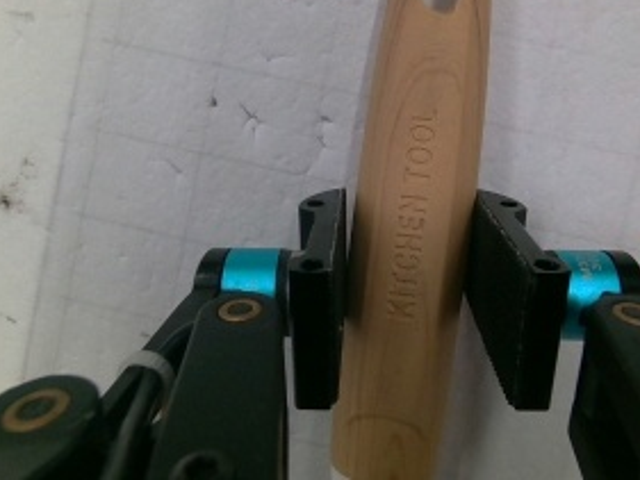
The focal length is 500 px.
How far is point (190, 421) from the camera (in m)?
0.049
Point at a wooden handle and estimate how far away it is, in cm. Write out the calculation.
Location: (424, 119)
Edges: (356, 199), (469, 212)
Size in pixels = sqrt((469 - 356)^2 + (212 - 199)^2) = 114 px
Physical size: about 2.0 cm
Depth = focal length * physical size / size in pixels = 500 * 2.0 / 114 = 8.8 cm
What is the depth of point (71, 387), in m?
0.055
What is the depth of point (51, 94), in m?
0.110
